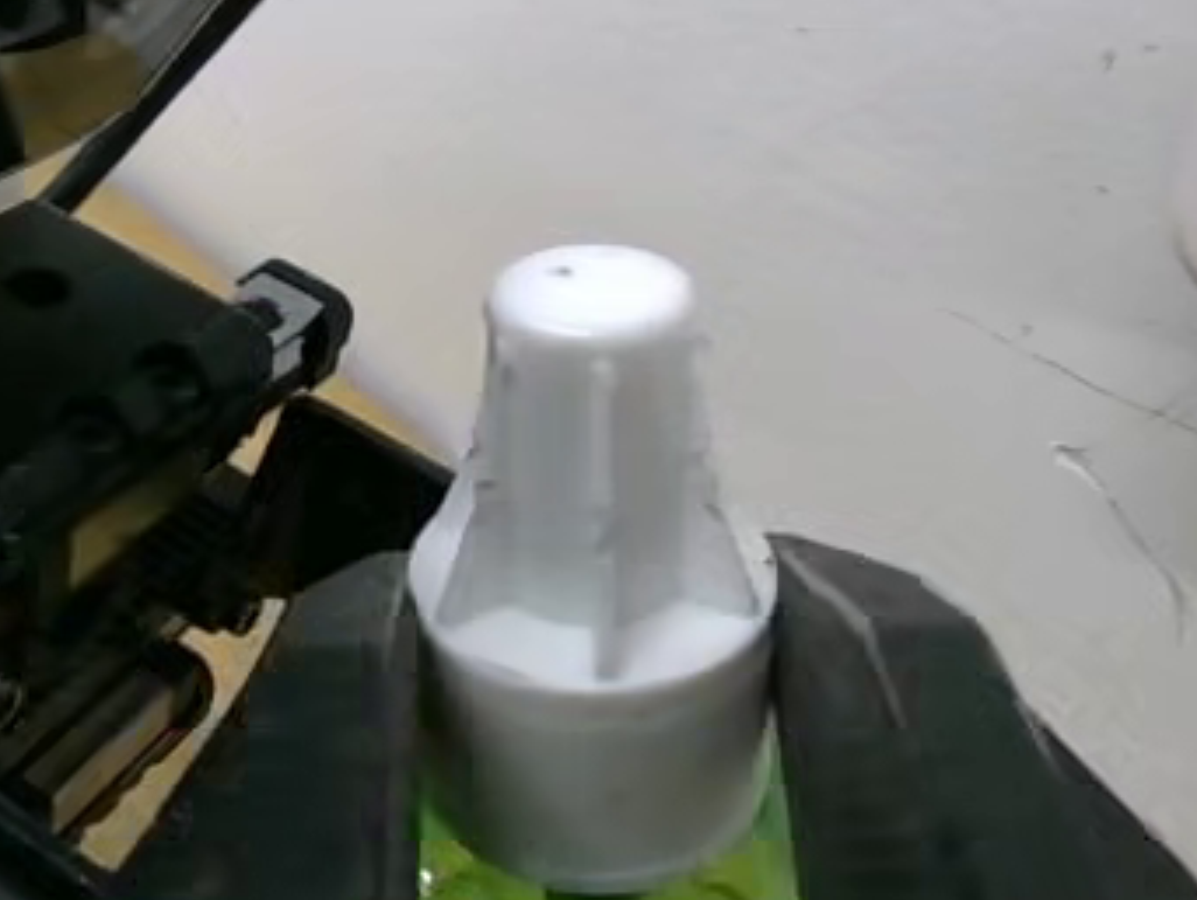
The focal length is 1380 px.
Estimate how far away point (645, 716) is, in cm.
8.8
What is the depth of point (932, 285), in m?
0.254
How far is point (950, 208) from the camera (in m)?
0.245
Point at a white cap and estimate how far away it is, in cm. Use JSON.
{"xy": [593, 590], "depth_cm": 8.8}
